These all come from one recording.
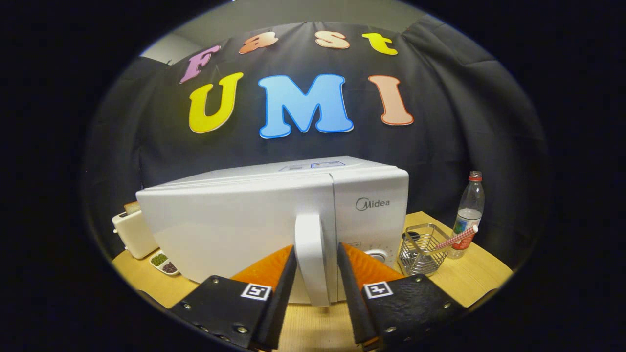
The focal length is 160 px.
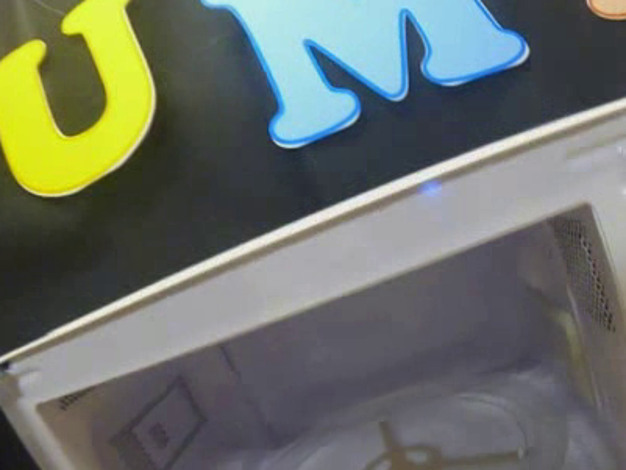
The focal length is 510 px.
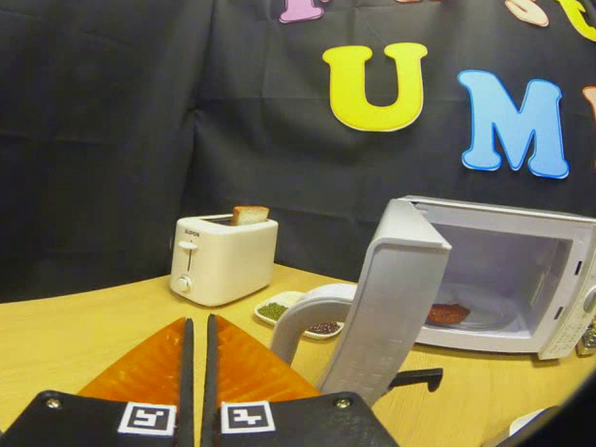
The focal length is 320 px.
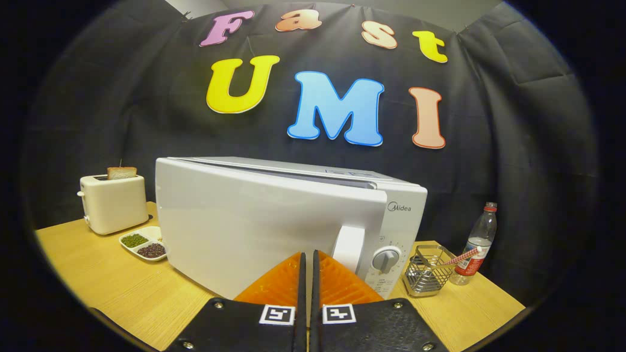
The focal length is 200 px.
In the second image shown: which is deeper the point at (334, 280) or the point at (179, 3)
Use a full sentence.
Of the point at (334, 280) and the point at (179, 3), the one farther from the camera is the point at (179, 3).
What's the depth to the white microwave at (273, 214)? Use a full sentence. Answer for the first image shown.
In camera coordinates, the white microwave at (273, 214) has a depth of 135 mm.
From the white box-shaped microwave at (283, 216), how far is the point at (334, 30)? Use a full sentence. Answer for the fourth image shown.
The vector from the white box-shaped microwave at (283, 216) to the point at (334, 30) has a length of 966 mm.
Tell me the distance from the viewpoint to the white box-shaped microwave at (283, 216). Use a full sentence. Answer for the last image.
Relative to the camera, the white box-shaped microwave at (283, 216) sits at a depth of 162 mm.
